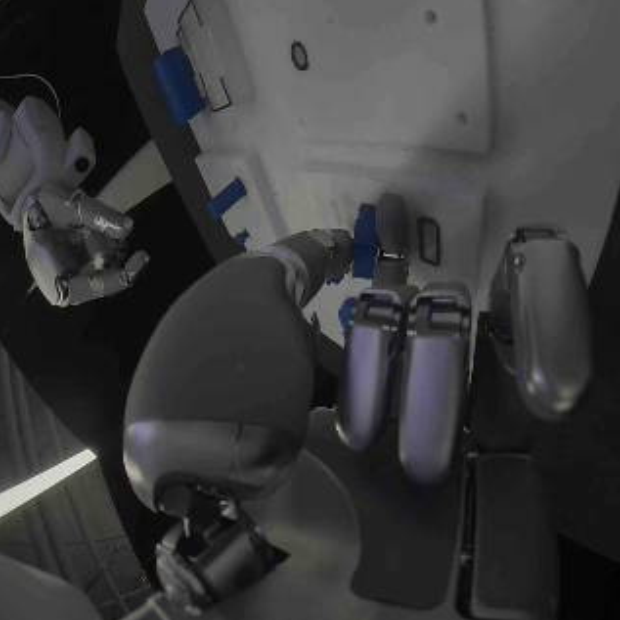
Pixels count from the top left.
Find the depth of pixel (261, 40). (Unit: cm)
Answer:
12.2
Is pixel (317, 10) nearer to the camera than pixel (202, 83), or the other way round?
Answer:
pixel (317, 10)
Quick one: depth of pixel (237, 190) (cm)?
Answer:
23.0
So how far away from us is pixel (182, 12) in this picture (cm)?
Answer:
12.4
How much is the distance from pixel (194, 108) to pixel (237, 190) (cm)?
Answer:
8.1
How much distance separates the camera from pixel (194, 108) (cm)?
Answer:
21.2
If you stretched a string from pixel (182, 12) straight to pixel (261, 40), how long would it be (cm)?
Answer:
7.0
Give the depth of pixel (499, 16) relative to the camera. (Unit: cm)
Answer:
4.7
